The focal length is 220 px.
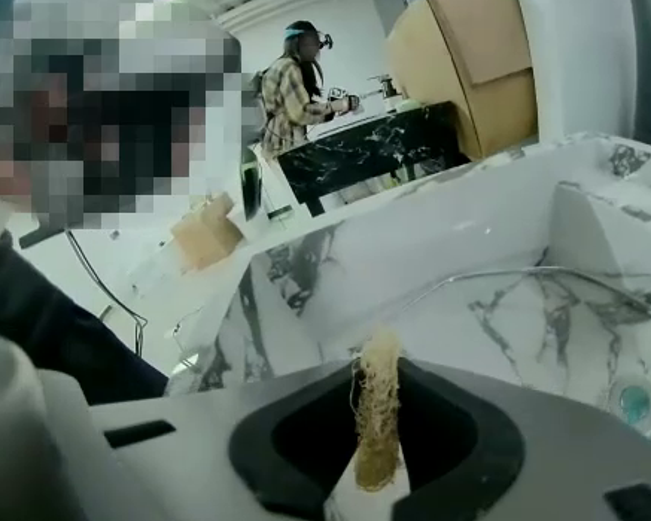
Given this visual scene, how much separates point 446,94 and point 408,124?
6.02 inches

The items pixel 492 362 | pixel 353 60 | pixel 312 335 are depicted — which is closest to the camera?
pixel 492 362

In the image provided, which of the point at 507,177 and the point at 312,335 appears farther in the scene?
the point at 312,335

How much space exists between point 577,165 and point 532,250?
0.382ft

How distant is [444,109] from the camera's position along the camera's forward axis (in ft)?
1.56

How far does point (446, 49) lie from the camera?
13.93 inches

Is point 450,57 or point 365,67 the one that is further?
point 365,67

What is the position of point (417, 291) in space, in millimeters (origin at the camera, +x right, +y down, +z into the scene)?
(97, 34, 225)

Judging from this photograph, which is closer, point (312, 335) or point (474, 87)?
point (312, 335)

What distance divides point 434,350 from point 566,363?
141 mm

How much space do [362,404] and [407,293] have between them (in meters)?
0.15

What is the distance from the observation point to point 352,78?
2.24 m

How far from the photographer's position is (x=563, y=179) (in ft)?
0.48

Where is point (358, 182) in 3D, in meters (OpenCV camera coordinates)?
(0.087, -0.221, 0.607)

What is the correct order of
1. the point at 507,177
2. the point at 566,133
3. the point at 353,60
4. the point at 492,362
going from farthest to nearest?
the point at 353,60, the point at 566,133, the point at 492,362, the point at 507,177

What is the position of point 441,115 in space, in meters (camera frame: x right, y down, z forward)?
(0.299, -0.401, 0.486)

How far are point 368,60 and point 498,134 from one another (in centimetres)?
267.0

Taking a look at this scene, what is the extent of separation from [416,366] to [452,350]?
158 millimetres

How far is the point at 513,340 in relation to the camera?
0.18 metres

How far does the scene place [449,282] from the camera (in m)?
0.22

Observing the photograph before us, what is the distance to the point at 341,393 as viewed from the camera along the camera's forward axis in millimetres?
86

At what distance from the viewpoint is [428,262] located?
0.20 m

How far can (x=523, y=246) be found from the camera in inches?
7.74
